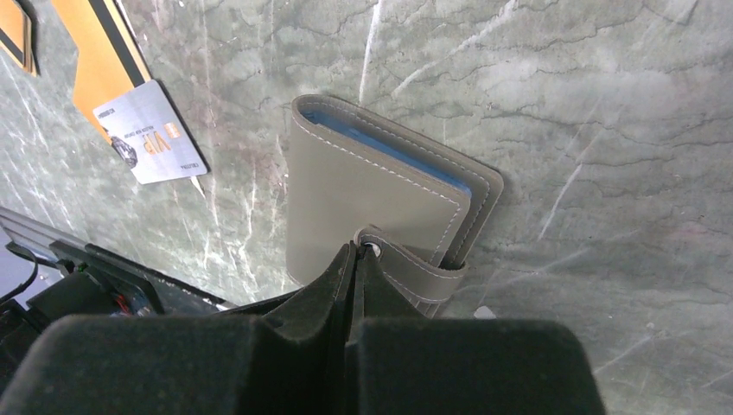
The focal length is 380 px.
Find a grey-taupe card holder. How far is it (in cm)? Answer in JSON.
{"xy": [388, 190], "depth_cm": 13.5}
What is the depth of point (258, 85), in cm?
15.8
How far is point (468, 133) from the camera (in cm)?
12.3
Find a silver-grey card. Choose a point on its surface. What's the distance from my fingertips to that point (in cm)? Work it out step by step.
Where the fingertips would meet: at (358, 253), depth ≈ 14.9 cm
Silver-grey card: at (138, 118), depth ≈ 21.3 cm
Ahead = object depth - fingertip depth = 21.3 - 14.9 = 6.4 cm
Right of the fingertips ≈ -12.9 cm
Down from the fingertips ≈ -6.8 cm
Total distance = sqrt(ahead^2 + right^2 + down^2) = sqrt(6.4^2 + (-12.9)^2 + (-6.8)^2) = 15.9 cm
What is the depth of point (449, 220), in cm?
13.0
